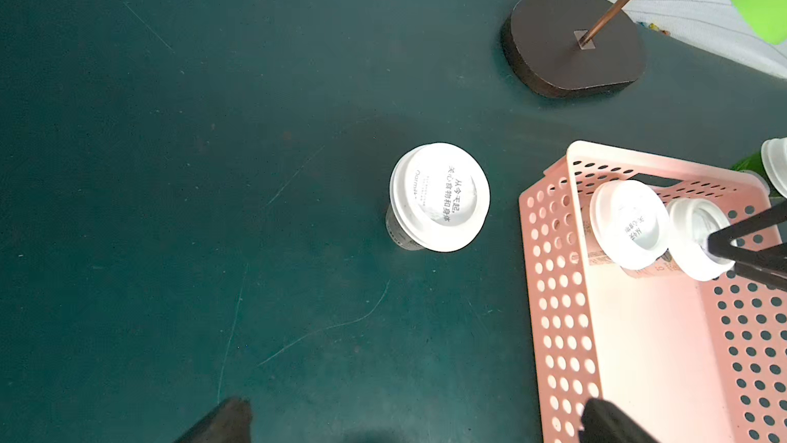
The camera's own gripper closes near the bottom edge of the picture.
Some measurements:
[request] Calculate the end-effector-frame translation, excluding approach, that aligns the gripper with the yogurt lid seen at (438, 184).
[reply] Right 1.5 cm, up 0.2 cm
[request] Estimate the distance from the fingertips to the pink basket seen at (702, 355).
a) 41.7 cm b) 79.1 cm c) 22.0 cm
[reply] a) 41.7 cm
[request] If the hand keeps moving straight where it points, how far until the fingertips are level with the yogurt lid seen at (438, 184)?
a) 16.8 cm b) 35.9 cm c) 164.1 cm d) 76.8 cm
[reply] a) 16.8 cm
